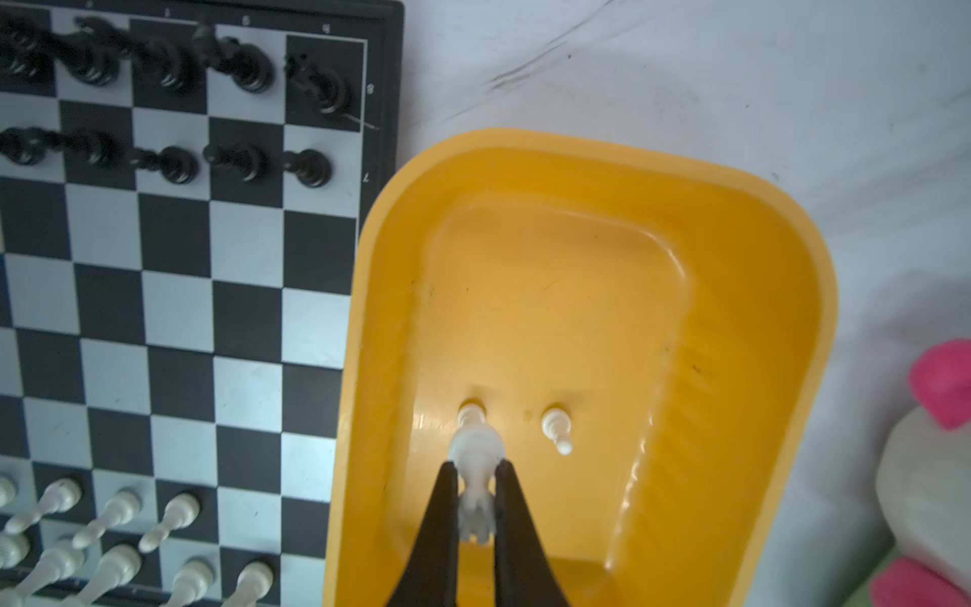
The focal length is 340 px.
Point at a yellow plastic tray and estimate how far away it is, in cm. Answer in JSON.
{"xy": [602, 279], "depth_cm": 17.6}
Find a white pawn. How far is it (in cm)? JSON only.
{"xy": [123, 507], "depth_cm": 18.4}
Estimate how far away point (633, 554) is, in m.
0.190
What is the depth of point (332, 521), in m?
0.134
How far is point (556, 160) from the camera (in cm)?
11.4
